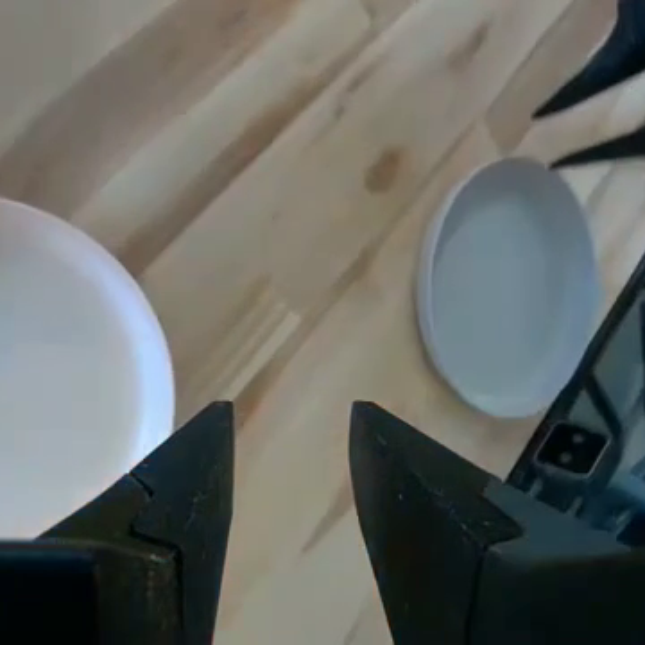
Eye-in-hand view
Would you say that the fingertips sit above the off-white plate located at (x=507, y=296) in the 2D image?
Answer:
No.
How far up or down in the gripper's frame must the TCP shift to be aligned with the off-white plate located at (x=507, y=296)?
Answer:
Down: 7.1 centimetres.
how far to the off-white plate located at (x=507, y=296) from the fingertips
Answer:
37.8 centimetres.
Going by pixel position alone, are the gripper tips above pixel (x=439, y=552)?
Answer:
Yes.
